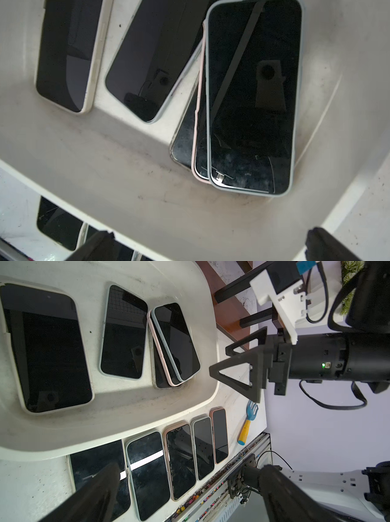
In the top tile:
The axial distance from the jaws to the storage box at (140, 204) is 3.3 in.
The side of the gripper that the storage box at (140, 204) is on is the left.
